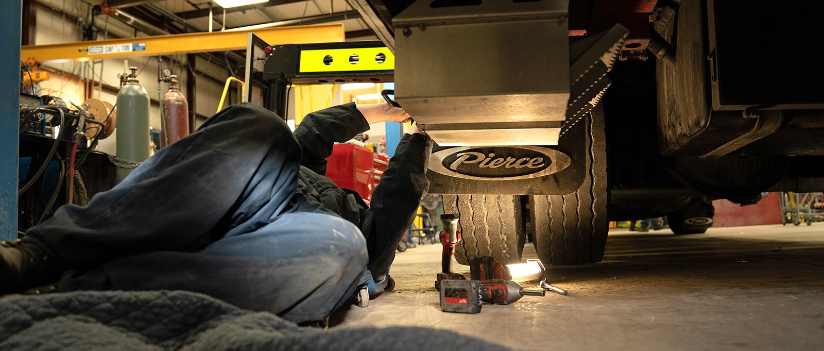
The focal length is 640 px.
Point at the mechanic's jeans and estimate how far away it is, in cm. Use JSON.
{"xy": [214, 225], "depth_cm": 181.0}
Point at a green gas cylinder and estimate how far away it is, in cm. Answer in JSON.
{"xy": [131, 125], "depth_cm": 444.2}
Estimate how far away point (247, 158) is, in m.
1.841
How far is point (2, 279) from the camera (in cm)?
165.6
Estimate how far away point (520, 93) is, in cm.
180.4
